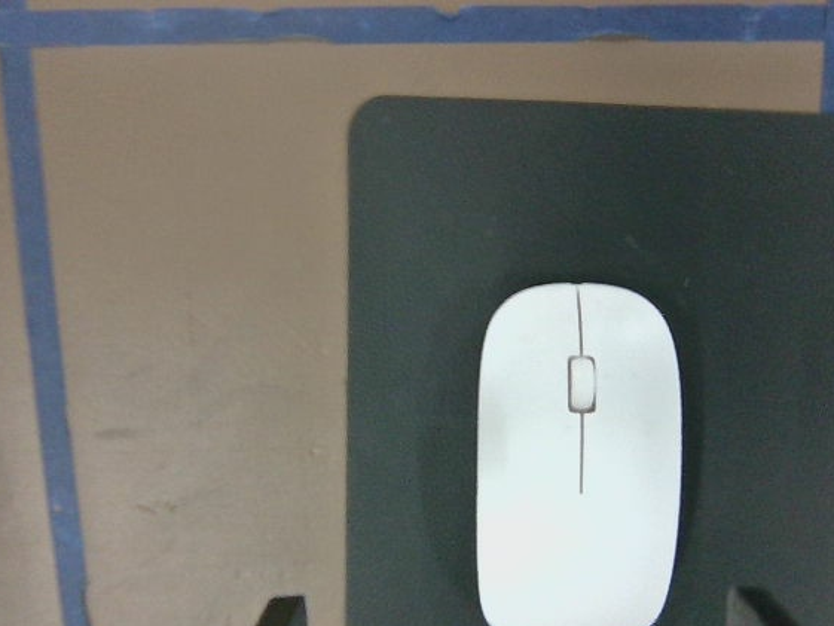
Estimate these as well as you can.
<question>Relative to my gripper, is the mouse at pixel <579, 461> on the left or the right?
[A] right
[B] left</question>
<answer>[A] right</answer>
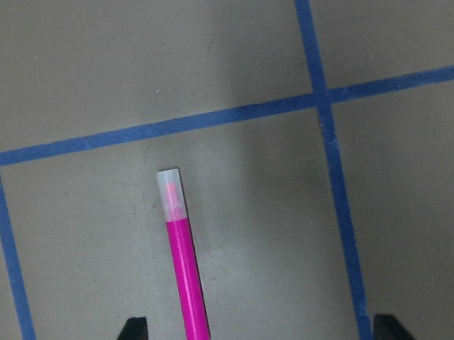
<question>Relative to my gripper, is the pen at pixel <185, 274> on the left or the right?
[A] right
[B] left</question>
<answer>[B] left</answer>
